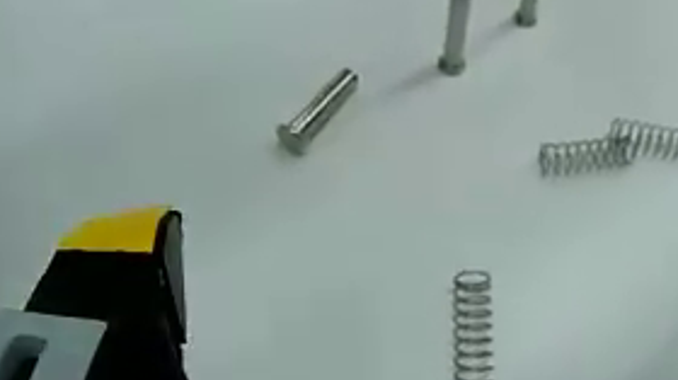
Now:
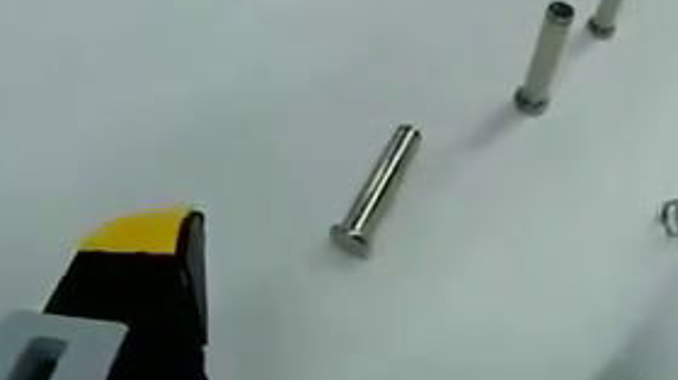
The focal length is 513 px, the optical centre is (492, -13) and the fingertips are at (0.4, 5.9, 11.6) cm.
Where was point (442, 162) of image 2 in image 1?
[374, 101]
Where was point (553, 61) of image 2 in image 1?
[462, 30]
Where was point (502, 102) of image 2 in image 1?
[428, 64]
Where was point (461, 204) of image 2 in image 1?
[381, 129]
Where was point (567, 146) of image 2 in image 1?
[479, 103]
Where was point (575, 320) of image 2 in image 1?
[451, 224]
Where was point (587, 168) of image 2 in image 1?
[487, 117]
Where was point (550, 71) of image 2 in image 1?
[461, 39]
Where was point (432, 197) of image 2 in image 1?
[362, 124]
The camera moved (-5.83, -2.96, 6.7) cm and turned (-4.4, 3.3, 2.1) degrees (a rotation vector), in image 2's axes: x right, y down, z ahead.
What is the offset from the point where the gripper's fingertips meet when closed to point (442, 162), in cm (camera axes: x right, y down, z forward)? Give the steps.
Same point in image 1: (374, 101)
Lens distortion: small
Without the rotation = (374, 101) rotated by (4.4, -3.3, -2.1) degrees = (348, 66)
Parallax in y = 66 - 162 = -96 px
Pixels from centre = 66 - (-13) = 79 px
Depth = (focal length × move down - pixels from centre × move ahead) / parallax = (513 × (-2.96) - 79 × 6.7) / (-96) = (-1518.48 - 529.3) / (-96) = -2047.78 / (-96) = 21.3 cm
Right of the camera ≈ -2.2 cm
Down from the camera ≈ 7.6 cm
Offset = (right, down, depth) - fingertips = (-2.2, 7.6, 21.3) - (0.4, 5.9, 11.6) = (-2.6, 1.7, 9.7) cm
Between the fingers? no
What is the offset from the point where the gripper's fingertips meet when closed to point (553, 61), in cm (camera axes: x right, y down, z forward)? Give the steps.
Same point in image 1: (462, 30)
Lens distortion: small
Without the rotation = (462, 30) rotated by (4.4, -3.3, -2.1) degrees = (433, -8)
Parallax in x = 433 - 553 = -120 px
Pixels from centre = 433 - 492 = -59 px
Depth = (focal length × move right - pixels from centre × move ahead) / parallax = (513 × (-5.83) - (-59) × 6.7) / (-120) = (-2990.79 - (-395.3)) / (-120) = -2595.49 / (-120) = 21.6 cm
Right of the camera = (x - centre x) × depth / focal length = (553 - 492) × 21.6 / 513 = 2.6 cm
Down from the camera = (y - centre y) × depth / focal length = (61 - (-13)) × 21.6 / 513 = 3.1 cm
Offset = (right, down, depth) - fingertips = (2.6, 3.1, 21.6) - (0.4, 5.9, 11.6) = (2.2, -2.8, 10.0) cm
Between the fingers? no
